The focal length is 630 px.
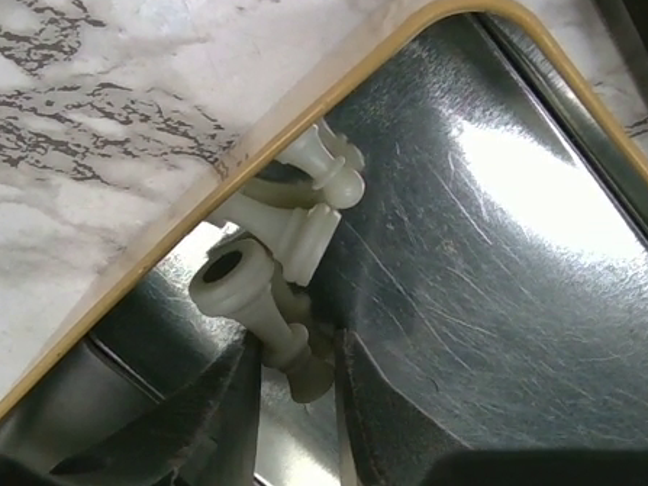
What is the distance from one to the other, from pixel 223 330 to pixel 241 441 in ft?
0.170

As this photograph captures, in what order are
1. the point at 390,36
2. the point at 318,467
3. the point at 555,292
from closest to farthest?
the point at 390,36 → the point at 555,292 → the point at 318,467

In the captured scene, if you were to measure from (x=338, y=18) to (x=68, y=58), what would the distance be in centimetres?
5.6

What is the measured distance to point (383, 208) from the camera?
0.449 feet

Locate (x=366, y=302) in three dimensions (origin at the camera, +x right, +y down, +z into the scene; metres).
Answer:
(0.010, 0.014, 0.146)

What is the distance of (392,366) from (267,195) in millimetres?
54

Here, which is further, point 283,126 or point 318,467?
point 318,467

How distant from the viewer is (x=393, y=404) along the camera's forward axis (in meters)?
0.097

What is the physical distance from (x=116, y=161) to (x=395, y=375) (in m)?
0.082

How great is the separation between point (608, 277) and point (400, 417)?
0.250 ft

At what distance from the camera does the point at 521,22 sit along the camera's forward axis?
12.0 centimetres

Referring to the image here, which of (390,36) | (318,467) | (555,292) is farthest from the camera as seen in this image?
(318,467)

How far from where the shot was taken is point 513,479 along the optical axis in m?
0.033

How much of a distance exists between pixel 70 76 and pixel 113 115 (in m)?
0.011

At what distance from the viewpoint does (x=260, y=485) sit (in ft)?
0.557

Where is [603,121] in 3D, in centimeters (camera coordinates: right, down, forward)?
(5.6, -2.4, 12.6)

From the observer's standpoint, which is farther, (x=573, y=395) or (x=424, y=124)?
(x=573, y=395)

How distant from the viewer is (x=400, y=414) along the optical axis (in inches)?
3.66

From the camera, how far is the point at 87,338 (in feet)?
0.502

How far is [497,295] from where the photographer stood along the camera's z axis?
145mm

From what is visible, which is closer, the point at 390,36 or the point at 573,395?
the point at 390,36

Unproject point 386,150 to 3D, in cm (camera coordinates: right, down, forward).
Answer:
(1.3, -1.9, 13.2)

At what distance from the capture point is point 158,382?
0.515 feet
